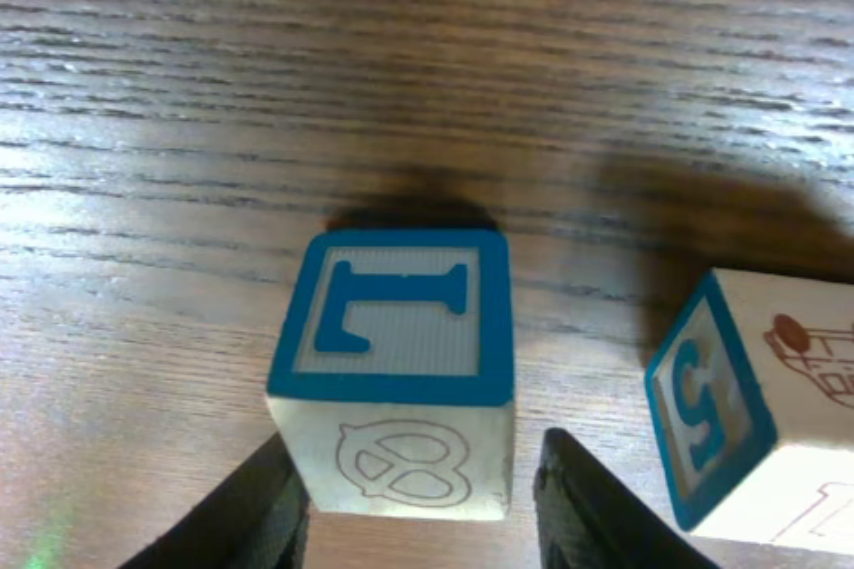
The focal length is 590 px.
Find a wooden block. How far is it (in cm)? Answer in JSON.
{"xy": [392, 377], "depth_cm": 7.2}
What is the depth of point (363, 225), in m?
0.091
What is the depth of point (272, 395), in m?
0.071
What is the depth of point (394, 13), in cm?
6.9
